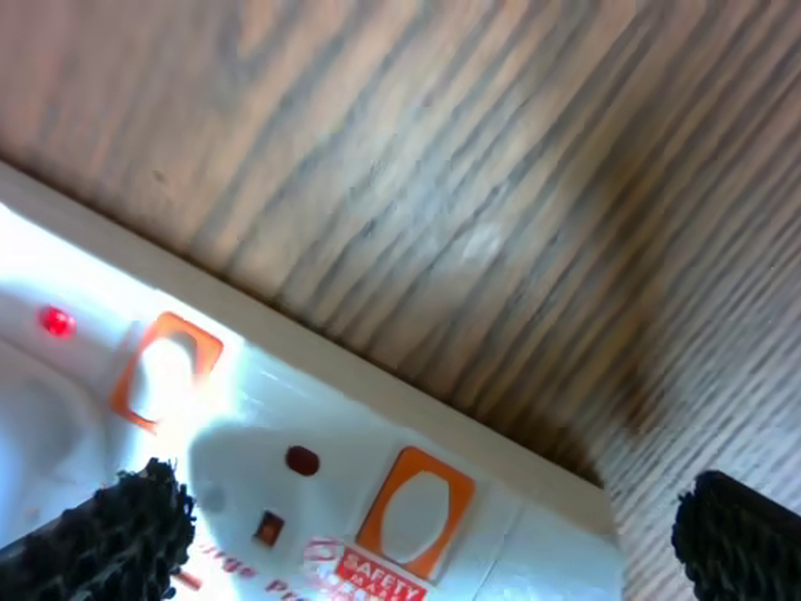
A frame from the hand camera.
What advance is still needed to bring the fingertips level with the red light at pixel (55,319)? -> 20 millimeters
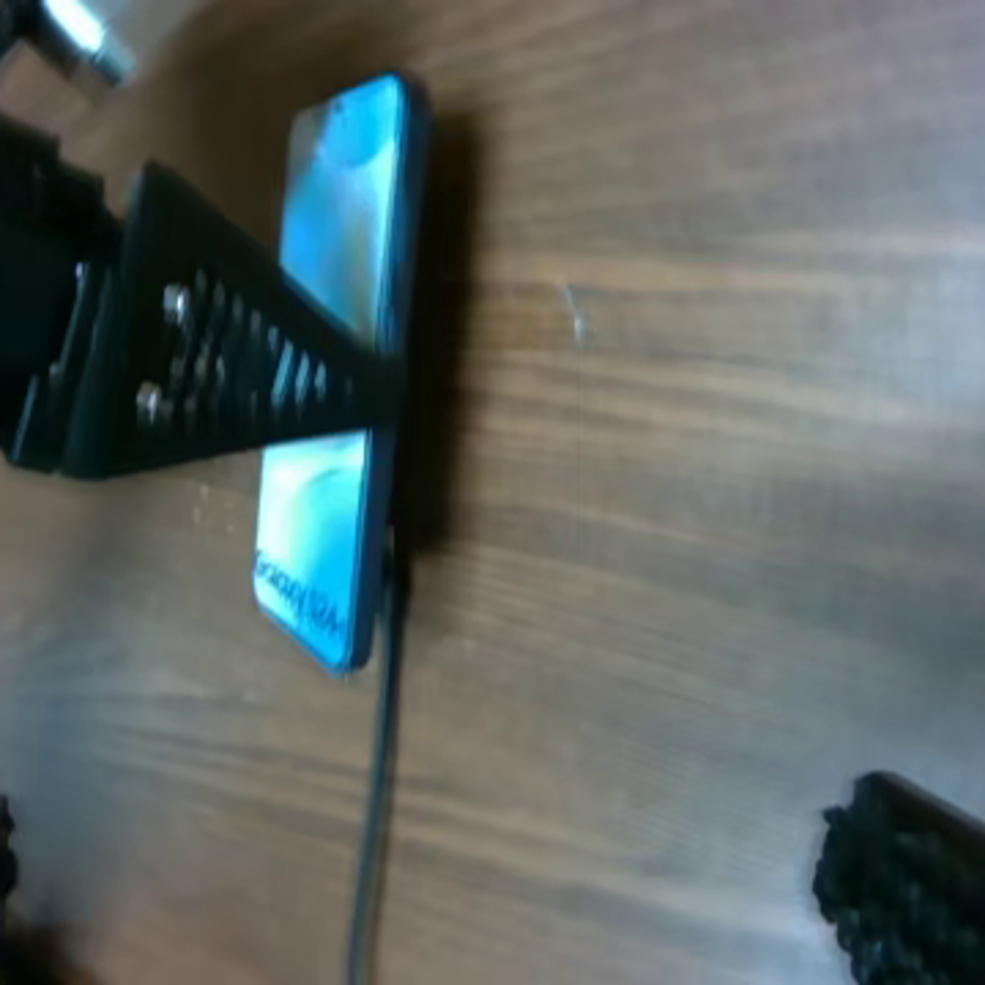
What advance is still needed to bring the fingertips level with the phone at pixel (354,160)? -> 177 millimeters
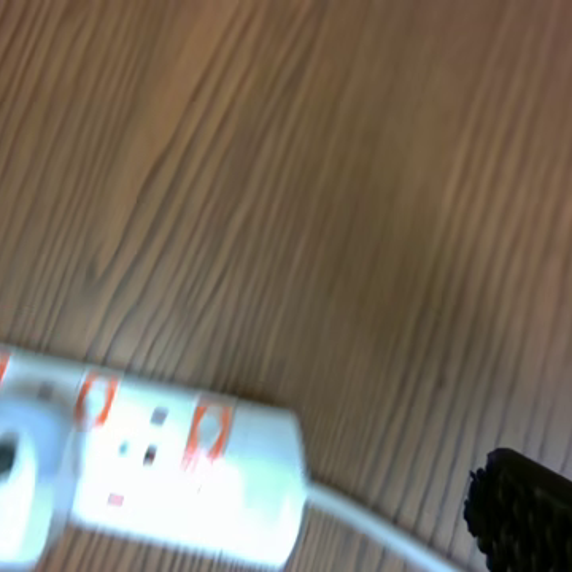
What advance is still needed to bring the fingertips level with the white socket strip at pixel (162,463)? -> 105 millimeters
